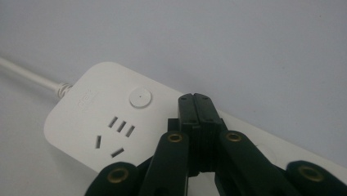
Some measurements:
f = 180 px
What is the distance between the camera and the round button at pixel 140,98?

11.7 centimeters.

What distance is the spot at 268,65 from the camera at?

17.3 centimeters.

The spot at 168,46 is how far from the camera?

17.9 centimeters.

